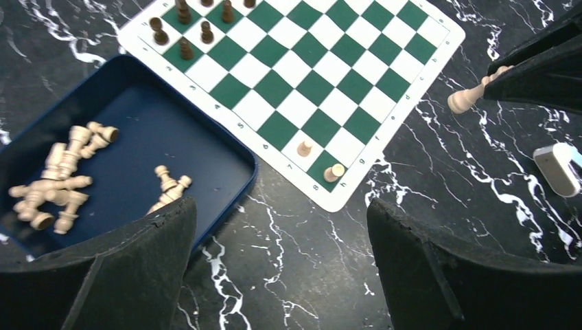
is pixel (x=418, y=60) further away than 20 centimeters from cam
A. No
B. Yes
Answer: B.
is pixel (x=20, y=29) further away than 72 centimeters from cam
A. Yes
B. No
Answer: B.
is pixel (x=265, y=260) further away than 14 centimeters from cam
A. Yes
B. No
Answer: A.
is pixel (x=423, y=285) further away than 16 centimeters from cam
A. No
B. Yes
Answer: A.
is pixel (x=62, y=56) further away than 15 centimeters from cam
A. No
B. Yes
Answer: B.
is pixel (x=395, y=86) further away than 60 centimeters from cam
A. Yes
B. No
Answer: B.
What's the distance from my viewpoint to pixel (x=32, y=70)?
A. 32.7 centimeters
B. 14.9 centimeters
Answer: A.
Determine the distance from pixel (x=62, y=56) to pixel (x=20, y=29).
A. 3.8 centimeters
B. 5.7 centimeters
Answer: B.
